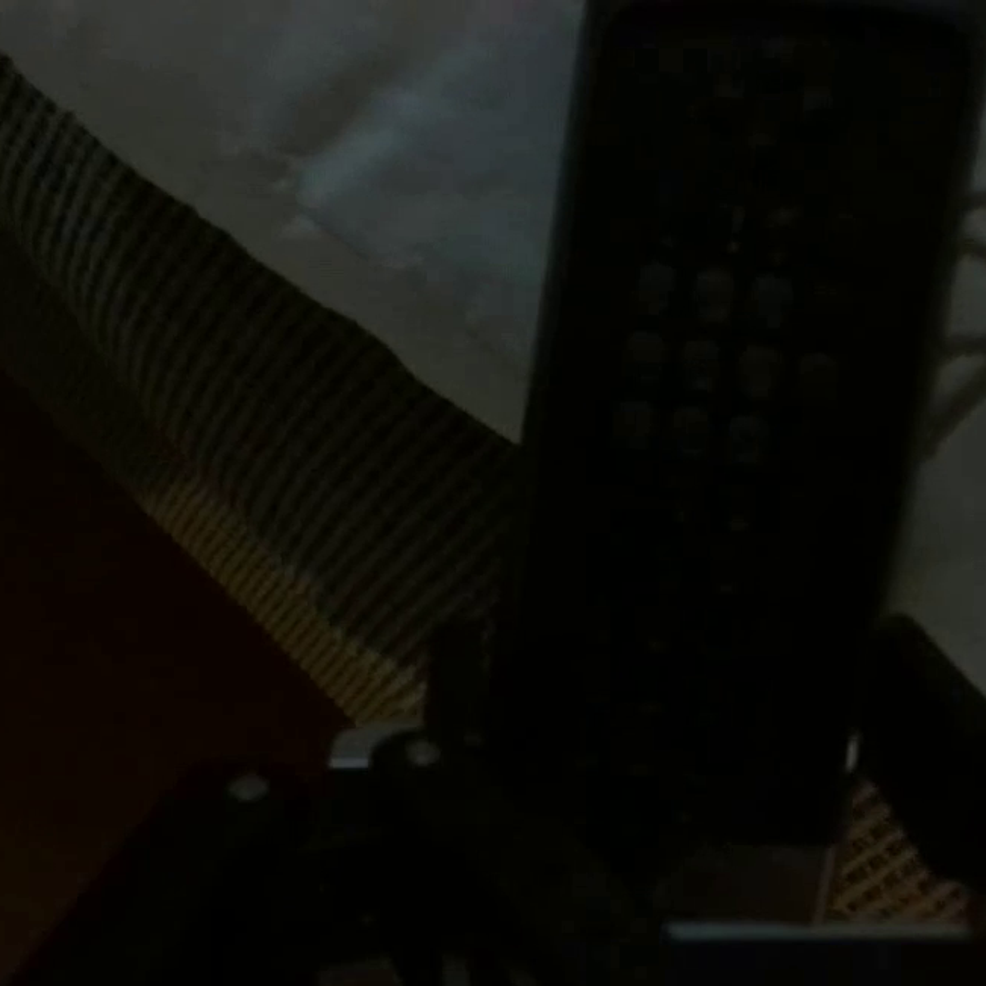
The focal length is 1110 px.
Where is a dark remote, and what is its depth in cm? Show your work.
Location: (771, 138)
Endpoints: (533, 386), (910, 443)
Apparent size = sqrt((910 - 533)^2 + (443 - 386)^2) = 381 px
Physical size ≈ 5.0 cm
Depth = focal length * physical size / apparent size = 1110 * 5.0 / 381 = 14.6 cm
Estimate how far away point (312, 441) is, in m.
0.25
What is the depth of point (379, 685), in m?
0.28
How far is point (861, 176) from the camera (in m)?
0.14
